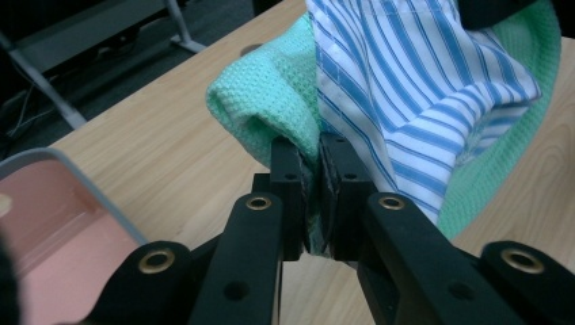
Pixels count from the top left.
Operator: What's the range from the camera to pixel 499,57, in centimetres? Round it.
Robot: 13 centimetres, roughly.
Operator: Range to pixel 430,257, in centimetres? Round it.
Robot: 5 centimetres.
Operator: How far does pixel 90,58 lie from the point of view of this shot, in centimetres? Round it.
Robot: The depth is 180 centimetres.
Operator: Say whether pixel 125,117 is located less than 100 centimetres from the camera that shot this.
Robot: yes
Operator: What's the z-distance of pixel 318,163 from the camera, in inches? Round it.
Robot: The camera is 4 inches from pixel 318,163.
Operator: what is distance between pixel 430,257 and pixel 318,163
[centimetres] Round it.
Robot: I get 5 centimetres.
